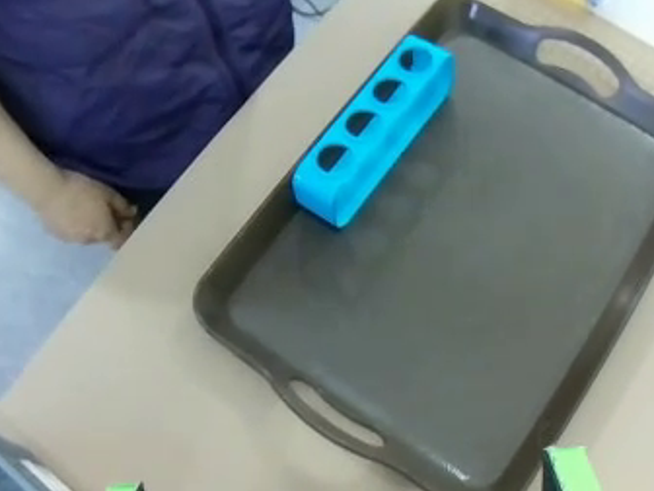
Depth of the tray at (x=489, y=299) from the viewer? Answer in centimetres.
54.2 centimetres
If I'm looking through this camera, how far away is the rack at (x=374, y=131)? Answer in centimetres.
54.5 centimetres
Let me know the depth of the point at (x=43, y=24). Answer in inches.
20.6 inches
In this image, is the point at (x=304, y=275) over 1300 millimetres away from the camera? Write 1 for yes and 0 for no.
0
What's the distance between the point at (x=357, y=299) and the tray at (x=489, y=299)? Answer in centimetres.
10.4 centimetres
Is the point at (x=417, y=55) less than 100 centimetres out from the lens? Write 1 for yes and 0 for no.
1
